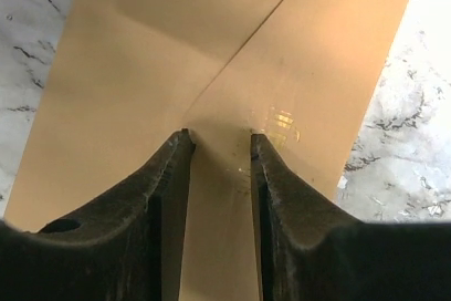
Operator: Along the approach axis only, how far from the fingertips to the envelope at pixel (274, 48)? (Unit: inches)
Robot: 1.0 in
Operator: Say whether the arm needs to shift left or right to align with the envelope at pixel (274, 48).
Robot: right
